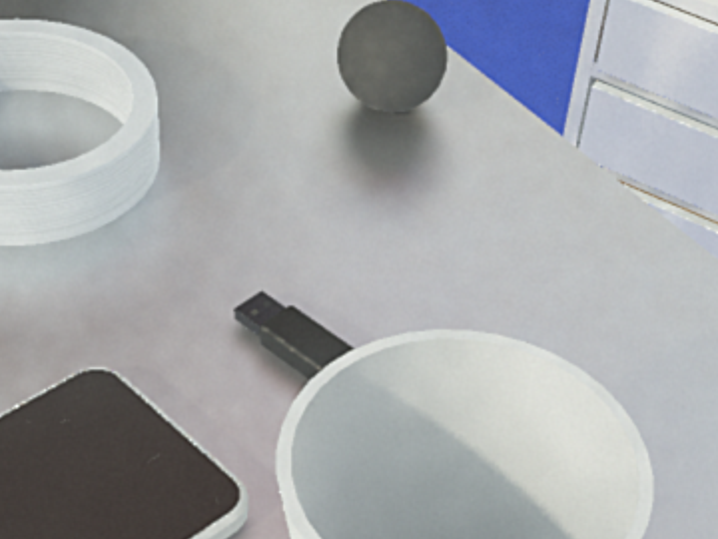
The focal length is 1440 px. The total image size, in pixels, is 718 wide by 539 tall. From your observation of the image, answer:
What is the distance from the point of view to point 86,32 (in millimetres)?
513

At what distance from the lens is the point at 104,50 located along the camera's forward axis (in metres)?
0.51

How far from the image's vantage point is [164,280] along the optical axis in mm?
458

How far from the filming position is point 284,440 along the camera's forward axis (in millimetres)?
311

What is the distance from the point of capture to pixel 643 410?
428 mm
